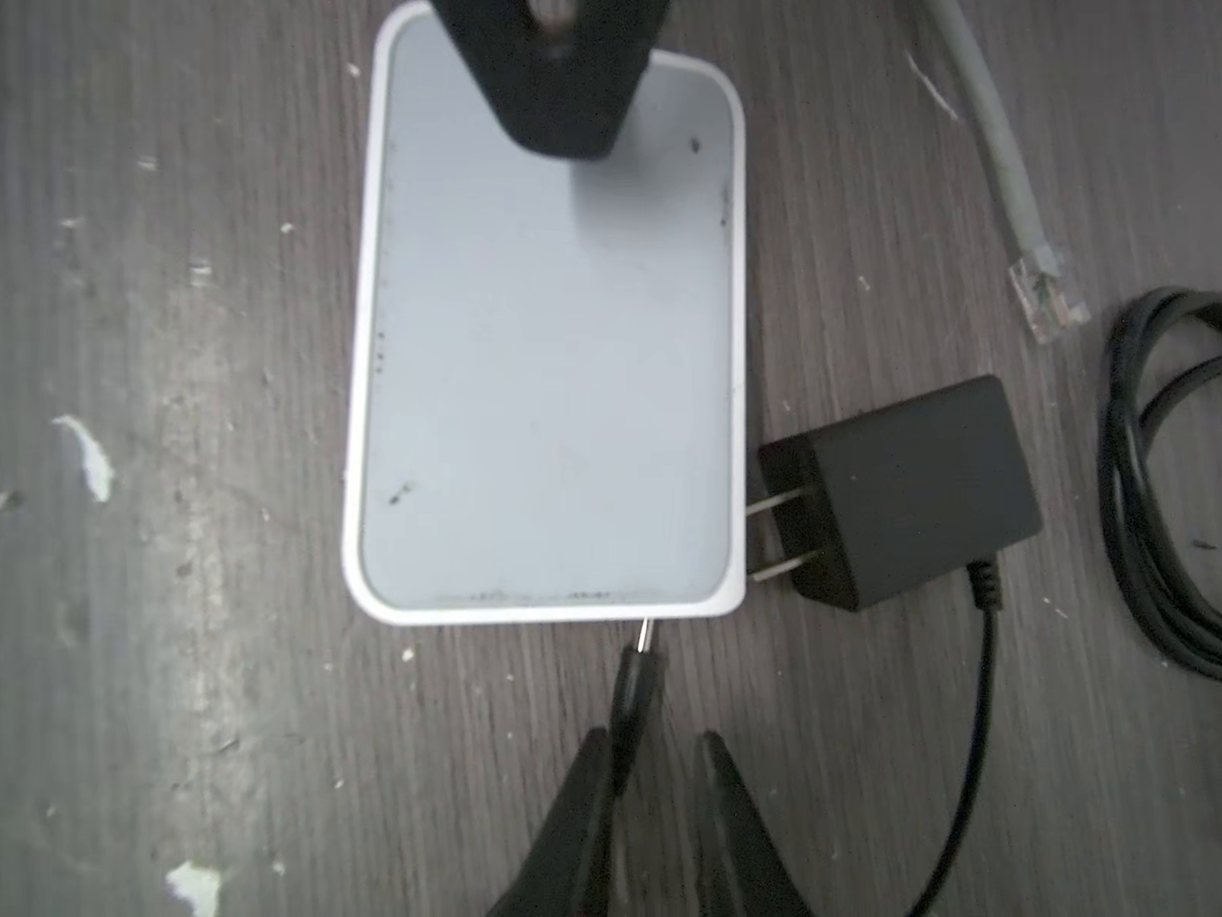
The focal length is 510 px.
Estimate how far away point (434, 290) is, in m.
0.09
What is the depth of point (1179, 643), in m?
0.14
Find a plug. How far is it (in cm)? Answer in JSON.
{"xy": [637, 675], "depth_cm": 11.4}
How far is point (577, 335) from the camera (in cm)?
9.4
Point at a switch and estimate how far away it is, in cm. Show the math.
Location: (550, 355)
Edge pixels: (355, 313), (745, 313)
Size in pixels = 745 - 355 = 390 px
Physical size ~ 7.0 cm
Distance from the camera = focal length * physical size / size in pixels = 510 * 7.0 / 390 = 9.2 cm
